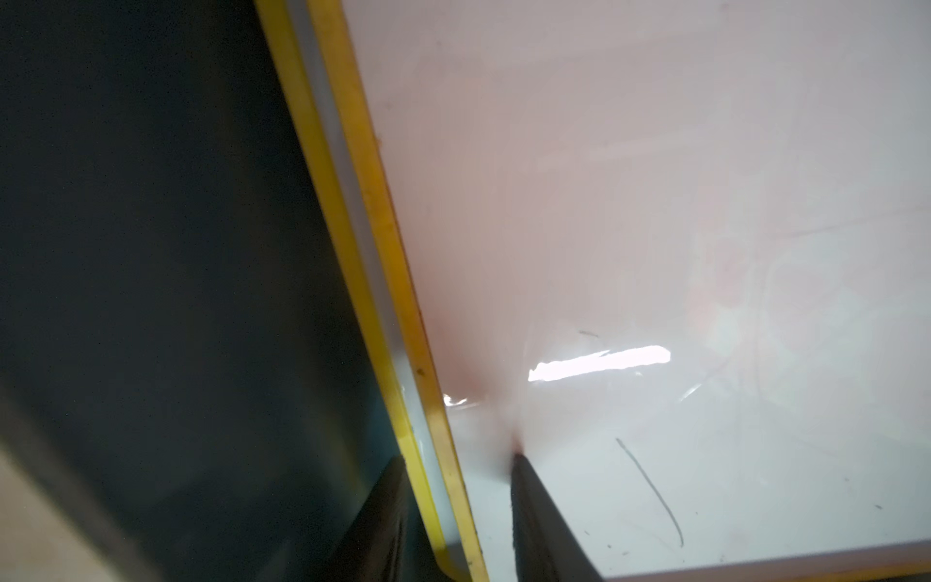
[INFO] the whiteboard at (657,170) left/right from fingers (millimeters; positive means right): 39
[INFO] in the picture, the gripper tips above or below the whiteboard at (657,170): below
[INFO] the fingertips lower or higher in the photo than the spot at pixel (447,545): higher
